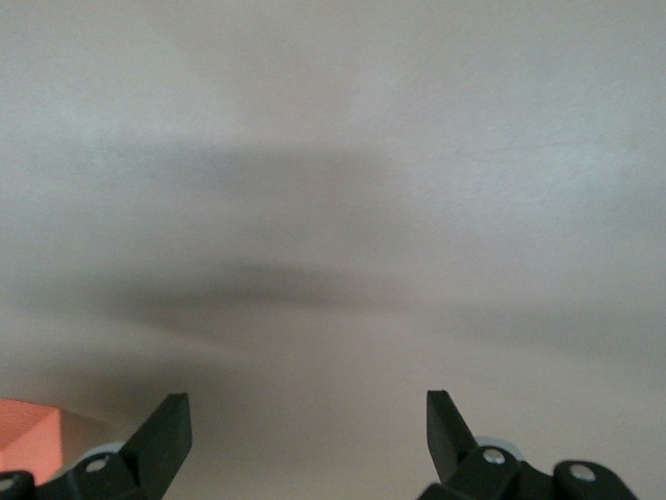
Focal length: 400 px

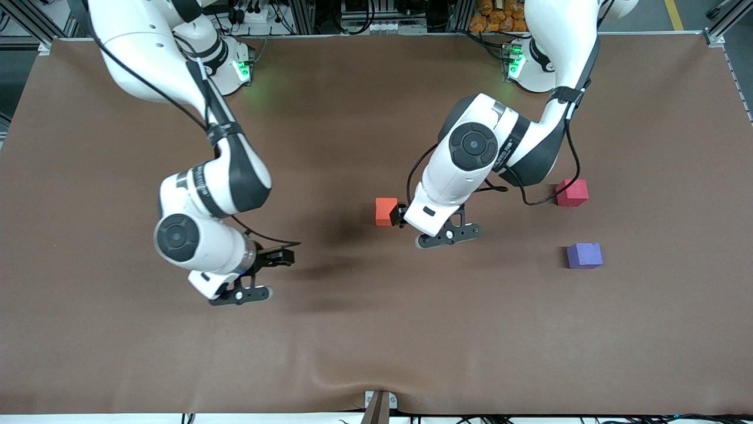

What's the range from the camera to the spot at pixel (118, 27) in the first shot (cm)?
29.6 cm.

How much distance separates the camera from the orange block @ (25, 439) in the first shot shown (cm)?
33.8 cm.

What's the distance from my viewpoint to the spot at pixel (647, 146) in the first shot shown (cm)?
27.2 cm.

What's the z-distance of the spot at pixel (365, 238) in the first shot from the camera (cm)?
30.8 cm.

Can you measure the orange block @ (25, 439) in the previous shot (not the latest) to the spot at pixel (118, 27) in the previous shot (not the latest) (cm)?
34.3 cm.

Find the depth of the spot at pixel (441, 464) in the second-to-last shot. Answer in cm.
12.8 cm.

